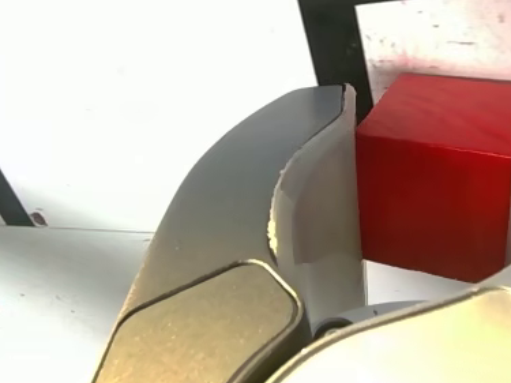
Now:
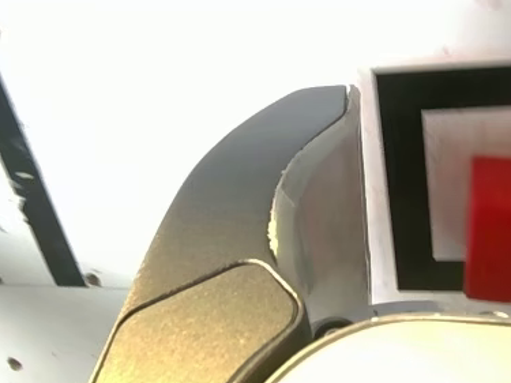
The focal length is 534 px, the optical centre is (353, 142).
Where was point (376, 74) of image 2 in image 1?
out of view
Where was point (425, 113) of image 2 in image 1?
[360, 5]
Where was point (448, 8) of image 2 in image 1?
out of view
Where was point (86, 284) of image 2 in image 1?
[33, 223]
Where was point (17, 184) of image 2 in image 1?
out of view
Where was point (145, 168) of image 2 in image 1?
[59, 91]
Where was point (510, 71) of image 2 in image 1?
out of view
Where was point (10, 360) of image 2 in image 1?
out of view
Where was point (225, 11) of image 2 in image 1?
out of view
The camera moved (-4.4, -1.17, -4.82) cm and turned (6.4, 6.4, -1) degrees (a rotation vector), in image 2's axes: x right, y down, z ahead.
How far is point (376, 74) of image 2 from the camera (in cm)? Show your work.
Match in image 1: out of view, so can't triangulate
Estimated depth ≈ 20.7 cm
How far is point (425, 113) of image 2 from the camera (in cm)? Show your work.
Match in image 1: (360, 5)
Lens distortion: small
Without the rotation = (360, 5) rotated by (-6.4, -6.4, 1) degrees = (302, 66)
Shift in x = 302 - 425 = -123 px
Pixels from centre = 302 - 353 = -51 px
Depth = (focal length · move right - pixels from centre · move ahead) / shift = (534 · (-4.4) - (-51) · (-4.82)) / (-123) = (-2349.6 - 245.82) / (-123) = -2595.42 / (-123) = 21.1 cm
